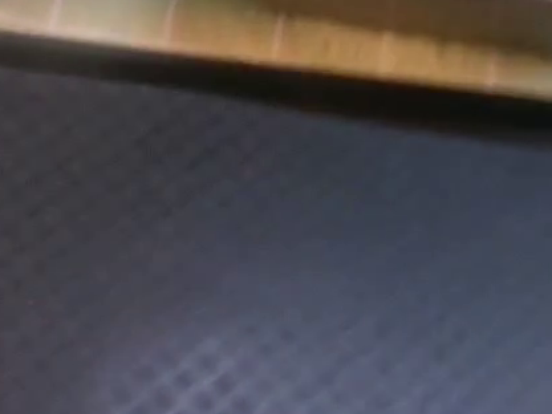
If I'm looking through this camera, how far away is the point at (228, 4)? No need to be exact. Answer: 539mm
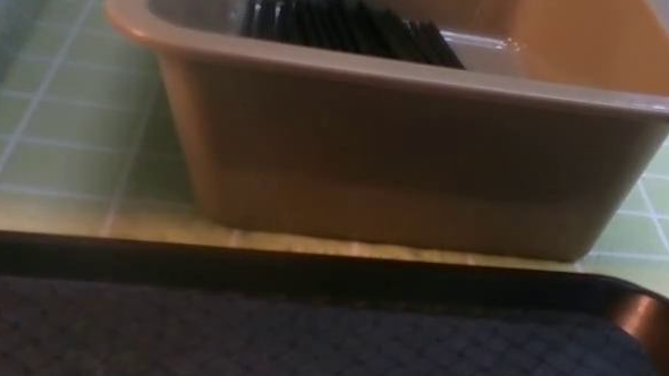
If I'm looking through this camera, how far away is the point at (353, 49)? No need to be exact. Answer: 572mm
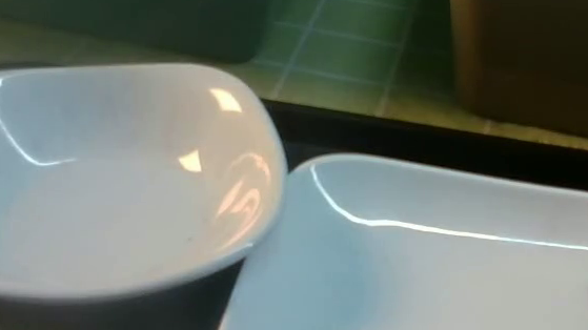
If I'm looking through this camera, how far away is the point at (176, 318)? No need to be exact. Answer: 313mm
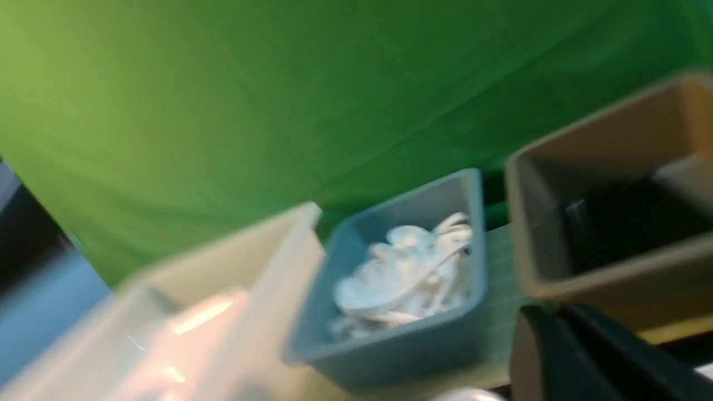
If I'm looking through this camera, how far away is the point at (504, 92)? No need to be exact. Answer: 615mm
